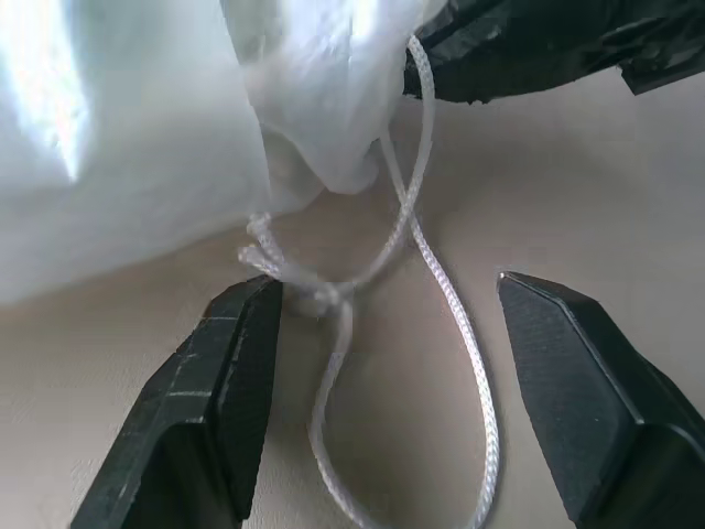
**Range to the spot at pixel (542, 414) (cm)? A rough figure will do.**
8 cm.

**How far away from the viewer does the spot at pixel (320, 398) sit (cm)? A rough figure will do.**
9 cm.

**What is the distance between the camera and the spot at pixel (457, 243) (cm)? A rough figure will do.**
12 cm.

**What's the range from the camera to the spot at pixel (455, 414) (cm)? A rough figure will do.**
10 cm.

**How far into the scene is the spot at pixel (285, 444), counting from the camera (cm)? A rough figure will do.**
9 cm.

